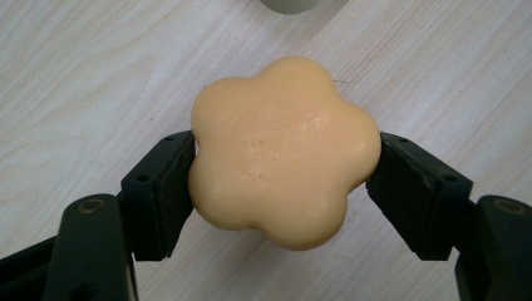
**Does the orange flower-shaped soap stretch wider than 10 centimetres?**
no

**what is distance of the orange flower-shaped soap to the camera
In cm, please.**
Along the camera's viewing axis, the orange flower-shaped soap is 7.9 centimetres out.

